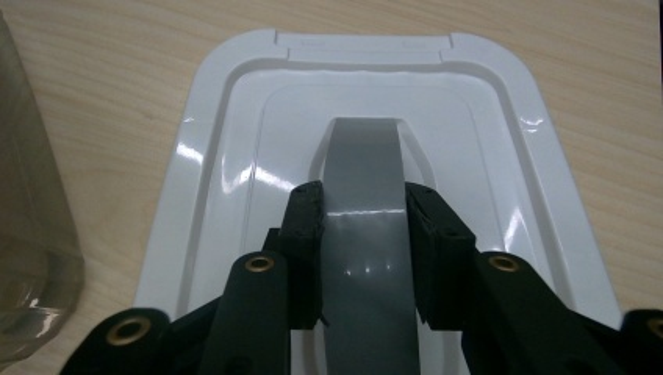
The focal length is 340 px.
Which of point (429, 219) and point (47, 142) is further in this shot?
point (47, 142)

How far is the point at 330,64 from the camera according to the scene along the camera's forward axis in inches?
6.93

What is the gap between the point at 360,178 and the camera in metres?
0.097

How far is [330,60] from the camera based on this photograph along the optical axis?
6.95 inches

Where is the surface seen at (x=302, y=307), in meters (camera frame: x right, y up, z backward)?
(-0.006, -0.027, -0.077)

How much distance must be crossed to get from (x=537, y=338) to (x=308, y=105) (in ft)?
0.468

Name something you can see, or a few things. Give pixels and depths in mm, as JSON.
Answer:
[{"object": "white lid", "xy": [236, 157], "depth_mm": 159}, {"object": "container", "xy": [32, 235], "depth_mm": 141}]

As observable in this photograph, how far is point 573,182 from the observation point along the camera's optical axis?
0.518 ft

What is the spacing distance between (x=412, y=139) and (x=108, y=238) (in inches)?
5.67

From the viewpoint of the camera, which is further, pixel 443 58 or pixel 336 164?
pixel 443 58

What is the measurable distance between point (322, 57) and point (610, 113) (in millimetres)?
157

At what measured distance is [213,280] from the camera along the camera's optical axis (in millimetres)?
139

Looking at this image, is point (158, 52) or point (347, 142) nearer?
point (347, 142)

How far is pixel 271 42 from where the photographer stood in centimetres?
17.8

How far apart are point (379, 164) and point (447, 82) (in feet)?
0.337

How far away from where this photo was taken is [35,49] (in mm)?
181

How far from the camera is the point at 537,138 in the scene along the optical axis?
16.5 centimetres

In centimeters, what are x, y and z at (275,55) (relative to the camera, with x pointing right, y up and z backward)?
(-2.8, 6.8, -17.5)
